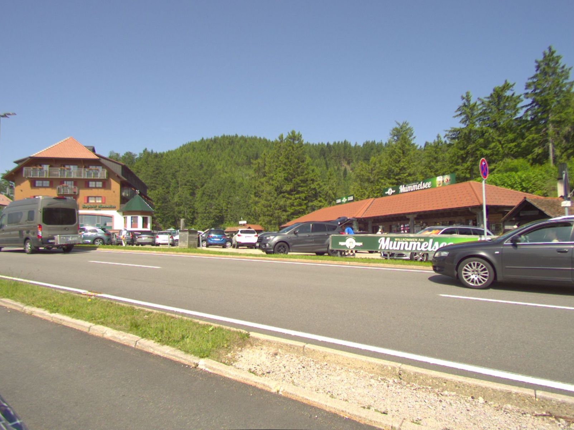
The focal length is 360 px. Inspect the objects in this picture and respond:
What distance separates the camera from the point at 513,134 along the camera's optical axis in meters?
57.6

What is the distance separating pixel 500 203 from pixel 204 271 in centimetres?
2497

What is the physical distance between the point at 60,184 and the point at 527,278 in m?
75.1

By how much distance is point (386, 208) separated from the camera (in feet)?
129

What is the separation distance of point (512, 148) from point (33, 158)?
81.5 meters

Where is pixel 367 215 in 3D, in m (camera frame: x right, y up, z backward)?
(8.86, -0.02, -40.10)

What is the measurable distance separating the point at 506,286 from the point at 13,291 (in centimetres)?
942

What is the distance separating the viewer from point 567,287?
24.5ft

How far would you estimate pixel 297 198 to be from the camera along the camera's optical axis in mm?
66175

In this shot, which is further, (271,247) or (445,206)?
(445,206)

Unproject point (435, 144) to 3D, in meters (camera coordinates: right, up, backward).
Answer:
(32.14, 14.81, -79.36)

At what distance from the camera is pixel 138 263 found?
12.7m

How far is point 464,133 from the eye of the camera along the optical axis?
6193cm

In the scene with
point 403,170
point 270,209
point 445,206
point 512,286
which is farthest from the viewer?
point 403,170

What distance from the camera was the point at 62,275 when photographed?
939 cm

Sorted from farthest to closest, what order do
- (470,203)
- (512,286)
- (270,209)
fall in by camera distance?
(270,209) → (470,203) → (512,286)

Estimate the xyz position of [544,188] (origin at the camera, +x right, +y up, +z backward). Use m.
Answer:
(24.84, 2.53, -35.89)

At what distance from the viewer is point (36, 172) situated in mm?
64770

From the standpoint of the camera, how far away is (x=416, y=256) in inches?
504

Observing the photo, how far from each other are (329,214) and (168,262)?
39.6m

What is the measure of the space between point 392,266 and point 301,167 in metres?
57.6

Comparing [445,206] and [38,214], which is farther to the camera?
[445,206]

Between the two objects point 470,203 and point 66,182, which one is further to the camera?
point 66,182
